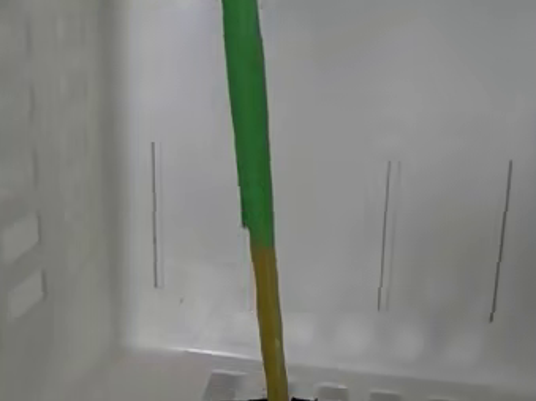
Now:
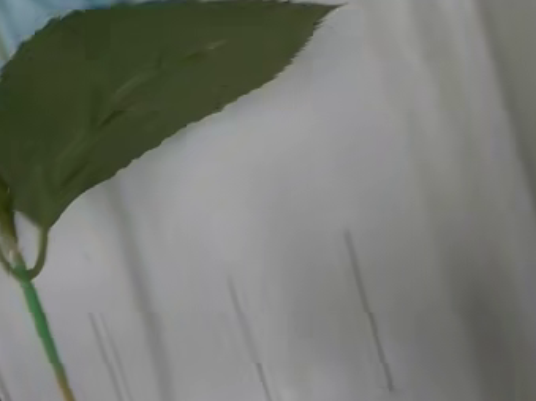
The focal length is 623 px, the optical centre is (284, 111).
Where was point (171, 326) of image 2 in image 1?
[321, 186]
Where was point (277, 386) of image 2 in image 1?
[392, 273]
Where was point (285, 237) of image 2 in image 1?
[456, 147]
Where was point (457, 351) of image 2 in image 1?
out of view
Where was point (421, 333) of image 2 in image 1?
out of view
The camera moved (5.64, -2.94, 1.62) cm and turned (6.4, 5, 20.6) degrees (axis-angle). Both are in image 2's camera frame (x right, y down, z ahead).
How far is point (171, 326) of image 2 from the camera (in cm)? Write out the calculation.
In image 1: (321, 186)
Lens distortion: small
With the camera's turn undone = (321, 186) rotated by (-6.4, -5, -20.6) degrees = (305, 248)
Shift in x = 305 - 171 = 134 px
Pixels from centre = 305 - 284 = 21 px
Depth = (focal length * move right - pixels from centre * move ahead) / shift = (623 * 5.64 - 21 * 1.62) / 134 = (3513.72 - 34.02) / 134 = 3479.7 / 134 = 26.0 cm
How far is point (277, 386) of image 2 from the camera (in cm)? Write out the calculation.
In image 1: (392, 273)
Lens distortion: small
With the camera's turn undone = (392, 273) rotated by (-6.4, -5, -20.6) degrees = (404, 305)
Shift in x = 404 - 277 = 127 px
Pixels from centre = 404 - 284 = 120 px
Depth = (focal length * move right - pixels from centre * move ahead) / shift = (623 * 5.64 - 120 * 1.62) / 127 = (3513.72 - 194.4) / 127 = 3319.32 / 127 = 26.1 cm
